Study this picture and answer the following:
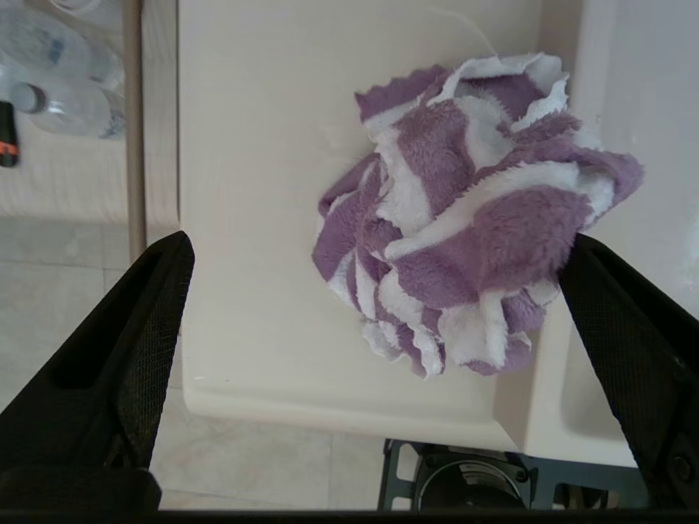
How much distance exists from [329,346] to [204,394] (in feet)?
0.33

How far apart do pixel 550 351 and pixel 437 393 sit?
0.303 ft

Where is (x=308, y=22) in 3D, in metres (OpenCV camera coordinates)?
(-0.025, -0.143, 0.284)

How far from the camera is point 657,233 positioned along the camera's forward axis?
0.33 meters

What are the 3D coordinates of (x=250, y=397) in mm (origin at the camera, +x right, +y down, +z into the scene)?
(-69, 94, 326)

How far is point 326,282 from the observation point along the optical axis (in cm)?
29.9

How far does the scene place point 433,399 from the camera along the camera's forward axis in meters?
0.31

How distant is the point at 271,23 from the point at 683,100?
26.8 centimetres

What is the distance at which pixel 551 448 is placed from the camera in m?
0.25

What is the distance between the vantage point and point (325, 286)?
0.31m

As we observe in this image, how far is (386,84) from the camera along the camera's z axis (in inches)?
11.13

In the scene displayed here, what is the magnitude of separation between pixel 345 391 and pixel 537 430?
123mm

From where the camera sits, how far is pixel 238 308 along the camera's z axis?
1.038 feet

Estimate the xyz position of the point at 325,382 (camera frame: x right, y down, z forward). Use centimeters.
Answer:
(-1.6, 8.1, 31.8)

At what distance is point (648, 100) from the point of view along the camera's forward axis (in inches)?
12.37

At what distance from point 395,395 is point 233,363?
4.43 inches

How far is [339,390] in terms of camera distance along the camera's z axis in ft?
1.04

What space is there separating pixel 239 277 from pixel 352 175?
0.10m
